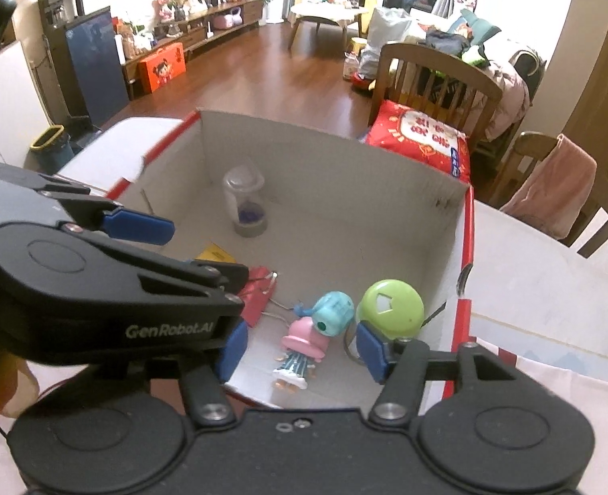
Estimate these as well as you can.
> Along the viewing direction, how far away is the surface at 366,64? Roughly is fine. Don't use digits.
One hundred ninety-five centimetres.
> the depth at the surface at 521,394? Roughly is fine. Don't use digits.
Five centimetres.
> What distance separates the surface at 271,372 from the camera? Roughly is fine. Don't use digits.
Twenty-three centimetres.
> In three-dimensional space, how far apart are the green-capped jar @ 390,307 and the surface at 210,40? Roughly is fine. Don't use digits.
Three hundred forty centimetres.
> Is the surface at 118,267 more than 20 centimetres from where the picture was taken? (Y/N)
N.
